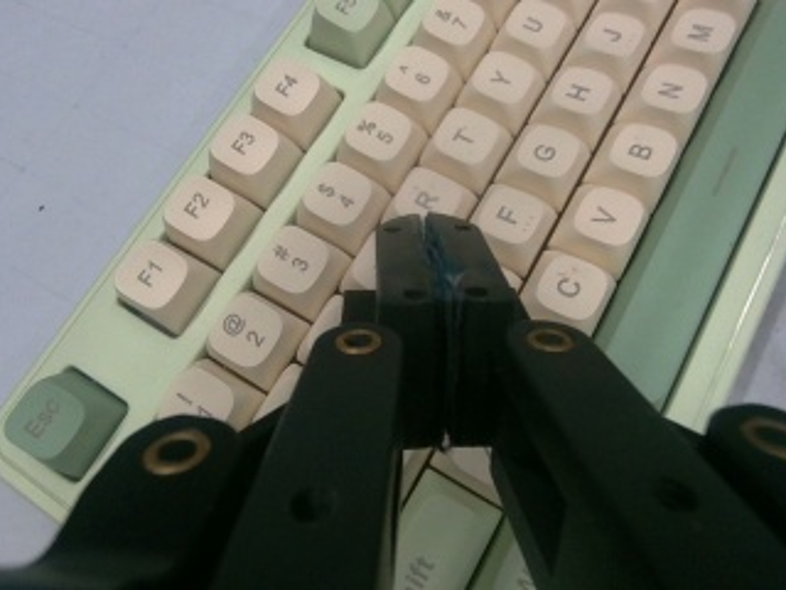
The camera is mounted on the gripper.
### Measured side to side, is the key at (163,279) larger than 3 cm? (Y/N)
N

